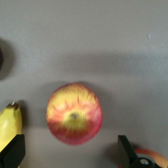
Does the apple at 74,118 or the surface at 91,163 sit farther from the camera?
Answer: surface at 91,163
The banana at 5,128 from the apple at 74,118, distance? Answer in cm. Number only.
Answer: 9.6
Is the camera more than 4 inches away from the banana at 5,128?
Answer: Yes
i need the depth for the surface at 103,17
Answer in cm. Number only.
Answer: 22.5
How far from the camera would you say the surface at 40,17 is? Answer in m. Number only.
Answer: 0.219
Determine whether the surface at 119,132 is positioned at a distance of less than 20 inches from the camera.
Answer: Yes
